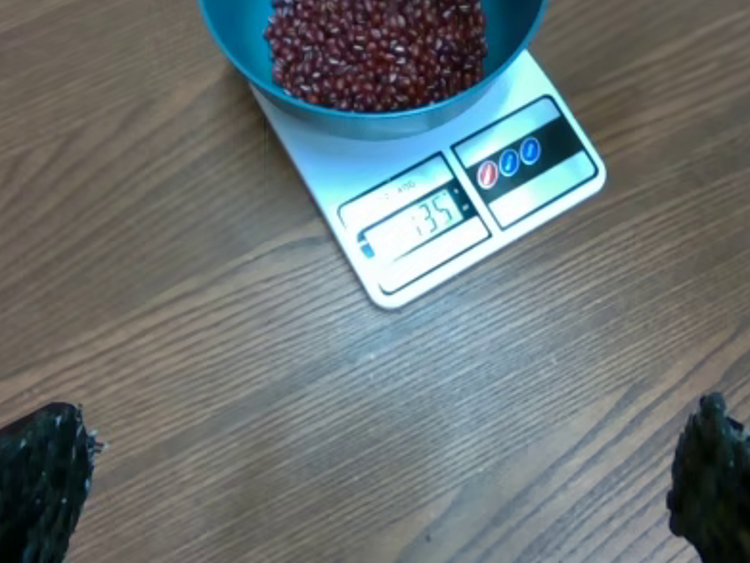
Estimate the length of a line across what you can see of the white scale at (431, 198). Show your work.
Actual size ≈ 15.2 cm
Edge pixels: (319, 205), (545, 75)
Size in pixels = √((545 − 319)² + (205 − 75)²) = 261 px
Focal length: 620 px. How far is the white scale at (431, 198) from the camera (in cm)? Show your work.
Depth = focal length × actual size / size in pixels = 620 × 15.2 / 261 = 36.1 cm
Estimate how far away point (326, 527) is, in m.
0.31
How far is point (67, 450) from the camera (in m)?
0.09
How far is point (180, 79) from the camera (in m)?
0.39
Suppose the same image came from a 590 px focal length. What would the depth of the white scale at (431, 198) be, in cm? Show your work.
Depth = focal length × actual size / size in pixels = 590 × 15.2 / 261 = 34.4 cm
